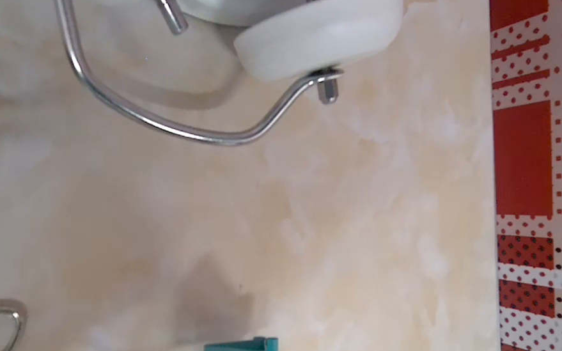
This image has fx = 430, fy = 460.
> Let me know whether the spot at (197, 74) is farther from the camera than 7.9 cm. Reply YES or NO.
YES
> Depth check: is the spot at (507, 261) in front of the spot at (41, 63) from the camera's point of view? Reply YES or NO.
NO
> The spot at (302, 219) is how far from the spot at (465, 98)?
About 11 cm
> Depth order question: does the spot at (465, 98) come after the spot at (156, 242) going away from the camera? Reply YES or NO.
YES
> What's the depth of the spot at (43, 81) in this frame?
About 12 cm
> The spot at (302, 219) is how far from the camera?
About 17 cm
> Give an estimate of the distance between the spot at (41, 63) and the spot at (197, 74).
About 5 cm
